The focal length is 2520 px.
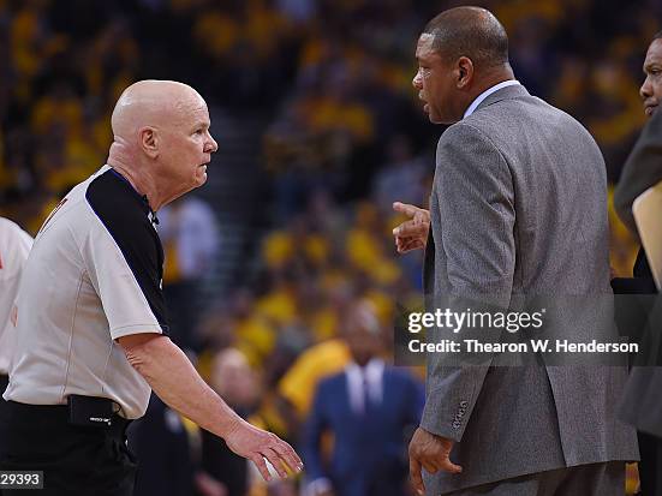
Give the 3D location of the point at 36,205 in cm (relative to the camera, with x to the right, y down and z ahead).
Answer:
(-250, -36, 2139)

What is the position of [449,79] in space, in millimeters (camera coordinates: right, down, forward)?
(380, -537, 8040)

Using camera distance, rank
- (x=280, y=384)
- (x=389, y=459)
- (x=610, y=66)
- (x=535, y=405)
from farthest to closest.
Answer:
(x=610, y=66) → (x=280, y=384) → (x=389, y=459) → (x=535, y=405)

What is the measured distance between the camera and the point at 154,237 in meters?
7.96

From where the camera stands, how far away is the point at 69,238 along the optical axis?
26.2 ft

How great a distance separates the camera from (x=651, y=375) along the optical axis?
620cm

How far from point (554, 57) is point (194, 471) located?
38.2 ft

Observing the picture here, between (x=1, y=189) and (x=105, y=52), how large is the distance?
16.3 ft

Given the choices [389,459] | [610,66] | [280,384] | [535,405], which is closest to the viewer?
[535,405]

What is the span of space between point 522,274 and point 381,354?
10.4 meters

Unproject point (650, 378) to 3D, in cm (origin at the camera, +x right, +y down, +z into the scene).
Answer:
(79, 32, 619)

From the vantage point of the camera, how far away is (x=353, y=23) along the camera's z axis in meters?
31.3

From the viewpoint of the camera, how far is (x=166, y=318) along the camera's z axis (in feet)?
25.9

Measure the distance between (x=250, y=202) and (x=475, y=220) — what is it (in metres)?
22.7

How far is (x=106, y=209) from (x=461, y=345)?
128 cm

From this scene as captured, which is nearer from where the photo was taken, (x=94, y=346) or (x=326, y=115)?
(x=94, y=346)

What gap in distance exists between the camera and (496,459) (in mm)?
7473

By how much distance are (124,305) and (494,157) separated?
1.21 m

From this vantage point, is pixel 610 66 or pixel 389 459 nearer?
pixel 389 459

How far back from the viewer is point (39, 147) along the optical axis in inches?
1002

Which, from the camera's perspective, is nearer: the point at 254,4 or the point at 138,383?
the point at 138,383

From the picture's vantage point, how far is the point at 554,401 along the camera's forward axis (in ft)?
24.7

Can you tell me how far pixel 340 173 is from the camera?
28375 mm
